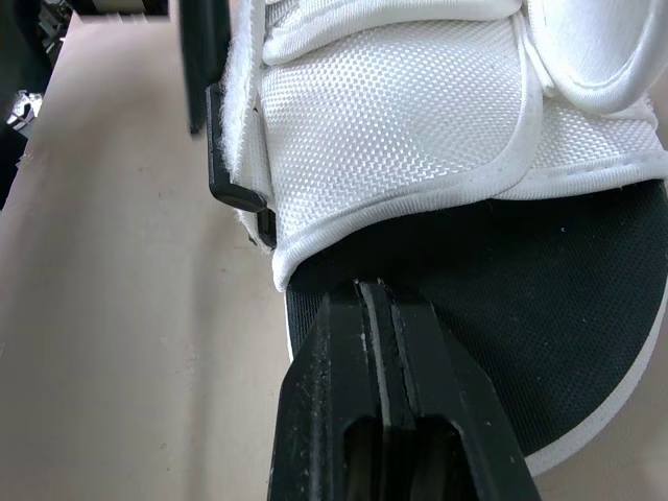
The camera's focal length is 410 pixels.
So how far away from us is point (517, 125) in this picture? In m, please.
0.091 meters, roughly.
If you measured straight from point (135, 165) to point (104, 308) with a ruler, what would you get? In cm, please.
Straight line: 7.2 centimeters.
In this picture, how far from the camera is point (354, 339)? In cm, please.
Its depth is about 6.6 centimeters.
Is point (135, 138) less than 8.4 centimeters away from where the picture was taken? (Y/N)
N
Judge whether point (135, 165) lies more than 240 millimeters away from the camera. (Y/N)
N
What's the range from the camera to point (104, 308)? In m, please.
Approximately 0.145 meters.
